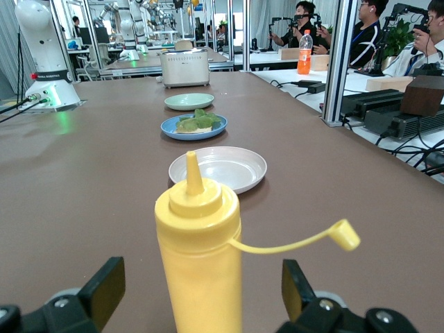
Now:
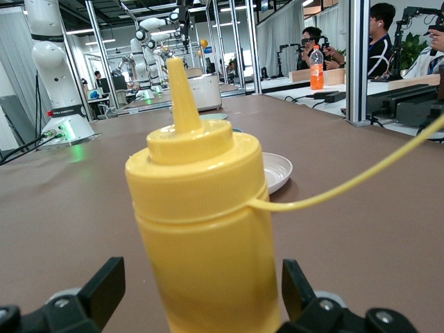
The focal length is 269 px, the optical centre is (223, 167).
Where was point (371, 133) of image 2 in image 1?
[340, 136]
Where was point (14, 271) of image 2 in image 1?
[28, 243]
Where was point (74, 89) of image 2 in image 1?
[60, 52]
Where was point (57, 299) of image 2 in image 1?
on the gripper
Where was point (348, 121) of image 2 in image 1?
[323, 120]
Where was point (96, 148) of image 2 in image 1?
[83, 118]
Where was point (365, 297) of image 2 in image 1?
hidden
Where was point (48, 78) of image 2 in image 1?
[33, 40]
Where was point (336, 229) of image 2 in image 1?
[293, 228]
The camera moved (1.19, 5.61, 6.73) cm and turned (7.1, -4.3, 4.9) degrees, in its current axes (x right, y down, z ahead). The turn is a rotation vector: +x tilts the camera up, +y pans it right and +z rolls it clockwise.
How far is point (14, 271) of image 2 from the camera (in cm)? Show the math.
In image 1: (28, 243)
Lens distortion: small
With the camera's turn undone = (28, 243) rotated by (-7.1, 4.3, -4.9) degrees = (58, 291)
Parallax in x = 58 - 14 = 44 px
Pixels from centre = 58 - 223 = -165 px
Depth = (focal length * move right - pixels from centre * move ahead) / parallax = (269 * 1.19 - (-165) * 6.73) / 44 = (320.11 - (-1110.45)) / 44 = 1430.56 / 44 = 32.5 cm
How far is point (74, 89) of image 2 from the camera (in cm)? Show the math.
In image 1: (60, 52)
Lens distortion: small
With the camera's turn undone = (60, 52) rotated by (-7.1, 4.3, -4.9) degrees = (85, 106)
Parallax in y = 106 - 89 = 17 px
Pixels from centre = 106 - 167 = -61 px
Depth = (focal length * move down - pixels from centre * move ahead) / parallax = (269 * 5.61 - (-61) * 6.73) / 17 = (1509.09 - (-410.53)) / 17 = 1919.62 / 17 = 112.9 cm
